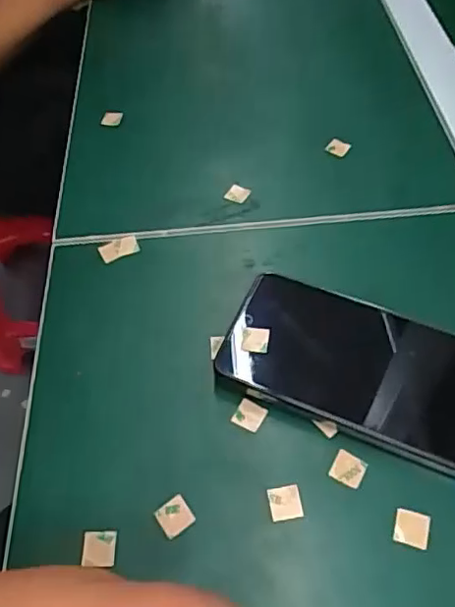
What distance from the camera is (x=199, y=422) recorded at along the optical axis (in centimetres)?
32.2

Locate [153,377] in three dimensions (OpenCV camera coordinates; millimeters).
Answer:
(-43, 43, 339)

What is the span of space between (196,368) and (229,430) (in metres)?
0.042

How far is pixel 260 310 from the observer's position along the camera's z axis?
0.342 meters

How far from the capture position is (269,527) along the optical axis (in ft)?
0.942

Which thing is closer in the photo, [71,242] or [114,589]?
[114,589]

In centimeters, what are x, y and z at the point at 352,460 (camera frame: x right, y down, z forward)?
(6.4, 8.0, 30.2)

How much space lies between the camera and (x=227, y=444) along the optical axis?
12.36 inches

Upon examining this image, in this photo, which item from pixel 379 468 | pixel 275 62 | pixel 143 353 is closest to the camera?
pixel 379 468

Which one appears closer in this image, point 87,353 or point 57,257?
point 87,353

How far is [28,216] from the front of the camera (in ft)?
2.647

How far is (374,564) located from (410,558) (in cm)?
1.7

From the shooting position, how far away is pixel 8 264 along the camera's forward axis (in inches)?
50.69

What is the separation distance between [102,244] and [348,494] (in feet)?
0.735

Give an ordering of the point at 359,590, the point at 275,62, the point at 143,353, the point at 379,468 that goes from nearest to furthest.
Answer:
1. the point at 359,590
2. the point at 379,468
3. the point at 143,353
4. the point at 275,62

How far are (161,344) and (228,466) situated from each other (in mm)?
85

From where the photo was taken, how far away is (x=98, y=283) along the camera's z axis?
382 mm

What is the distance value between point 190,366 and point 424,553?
0.152 metres

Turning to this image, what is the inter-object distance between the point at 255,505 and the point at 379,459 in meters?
0.067

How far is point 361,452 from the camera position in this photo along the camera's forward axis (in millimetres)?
304

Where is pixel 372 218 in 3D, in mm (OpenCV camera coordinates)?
(101, -59, 401)

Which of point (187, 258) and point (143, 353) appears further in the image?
point (187, 258)

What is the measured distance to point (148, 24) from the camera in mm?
547
